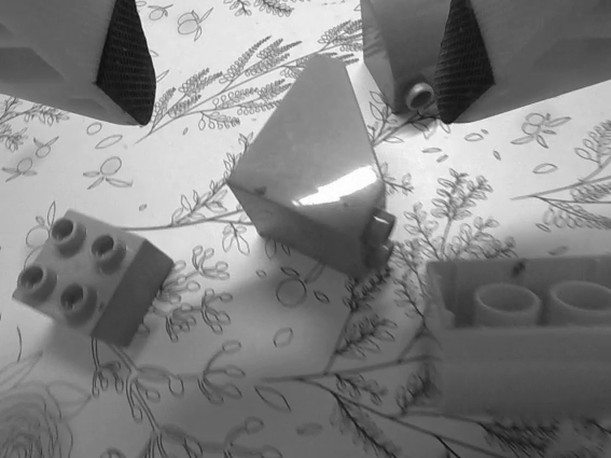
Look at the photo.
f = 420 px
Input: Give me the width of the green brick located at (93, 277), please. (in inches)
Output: 1.4 inches.
